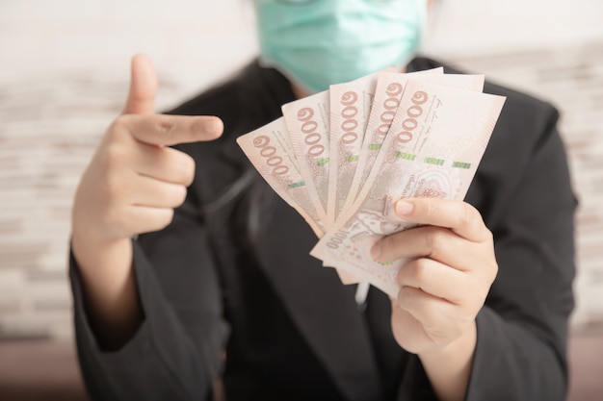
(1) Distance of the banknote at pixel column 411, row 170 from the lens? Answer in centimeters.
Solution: I'd estimate 66.4cm.
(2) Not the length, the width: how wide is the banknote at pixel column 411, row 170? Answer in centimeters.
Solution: Maybe 6.6cm.
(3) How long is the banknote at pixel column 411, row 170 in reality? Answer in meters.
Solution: Roughly 0.157m.
